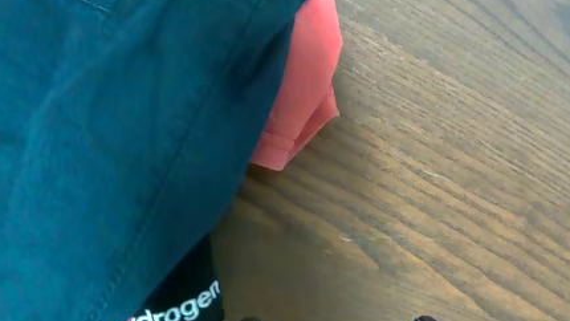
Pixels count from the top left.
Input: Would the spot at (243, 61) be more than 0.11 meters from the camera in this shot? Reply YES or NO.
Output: YES
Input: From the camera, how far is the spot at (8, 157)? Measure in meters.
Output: Along the camera's viewing axis, the spot at (8, 157) is 0.172 meters out.
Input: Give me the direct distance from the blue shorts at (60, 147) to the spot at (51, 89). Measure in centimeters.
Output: The blue shorts at (60, 147) and the spot at (51, 89) sit about 2.5 centimeters from each other.
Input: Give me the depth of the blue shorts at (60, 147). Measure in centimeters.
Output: The range from the camera to the blue shorts at (60, 147) is 17.5 centimeters.
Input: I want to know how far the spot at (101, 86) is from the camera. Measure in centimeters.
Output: Measured from the camera, the spot at (101, 86) is 18.6 centimeters away.
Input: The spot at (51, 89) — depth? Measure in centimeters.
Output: The spot at (51, 89) appears at a camera distance of 18.3 centimeters.
